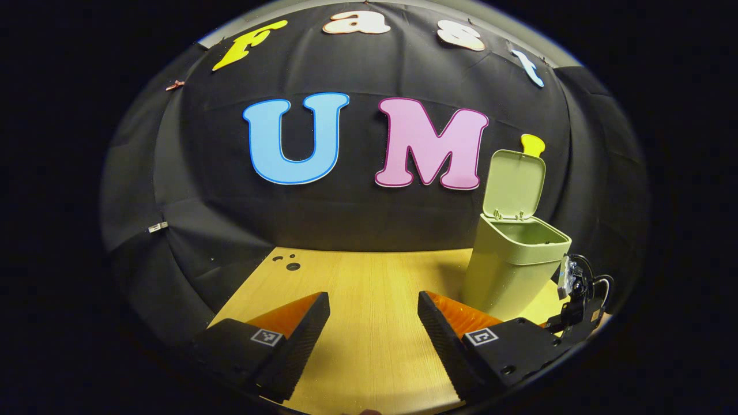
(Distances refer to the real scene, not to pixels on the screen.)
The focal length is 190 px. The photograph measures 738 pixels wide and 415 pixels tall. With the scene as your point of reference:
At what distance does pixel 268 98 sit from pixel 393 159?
429 millimetres

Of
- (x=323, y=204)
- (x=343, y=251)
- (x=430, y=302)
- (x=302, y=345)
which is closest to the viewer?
(x=302, y=345)

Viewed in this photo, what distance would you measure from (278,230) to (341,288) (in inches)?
12.94

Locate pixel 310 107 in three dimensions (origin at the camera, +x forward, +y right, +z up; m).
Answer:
(0.399, -0.165, 0.328)

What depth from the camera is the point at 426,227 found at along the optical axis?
0.64 metres

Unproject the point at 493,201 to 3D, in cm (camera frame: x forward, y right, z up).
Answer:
(40.6, 31.6, 4.0)

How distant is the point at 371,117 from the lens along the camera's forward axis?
16.97 inches

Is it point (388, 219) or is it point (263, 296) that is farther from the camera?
point (388, 219)

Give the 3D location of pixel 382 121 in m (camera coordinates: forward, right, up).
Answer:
(0.438, 0.028, 0.284)

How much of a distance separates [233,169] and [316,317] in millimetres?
594

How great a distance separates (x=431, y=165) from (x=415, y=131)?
12.1cm

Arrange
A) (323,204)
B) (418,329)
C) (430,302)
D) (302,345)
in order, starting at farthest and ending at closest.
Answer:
(323,204), (418,329), (430,302), (302,345)

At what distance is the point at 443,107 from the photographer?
417mm

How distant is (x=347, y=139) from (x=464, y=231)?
534 mm

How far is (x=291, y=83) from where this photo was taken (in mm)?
357

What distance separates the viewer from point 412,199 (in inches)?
22.45

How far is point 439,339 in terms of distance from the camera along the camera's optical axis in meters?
0.08

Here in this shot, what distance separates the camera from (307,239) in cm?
64.6

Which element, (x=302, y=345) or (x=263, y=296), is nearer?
(x=302, y=345)

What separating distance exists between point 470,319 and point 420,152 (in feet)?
1.61

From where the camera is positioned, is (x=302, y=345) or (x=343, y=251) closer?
(x=302, y=345)

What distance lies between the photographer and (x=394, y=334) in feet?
1.15

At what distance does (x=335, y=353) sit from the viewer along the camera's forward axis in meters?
0.28
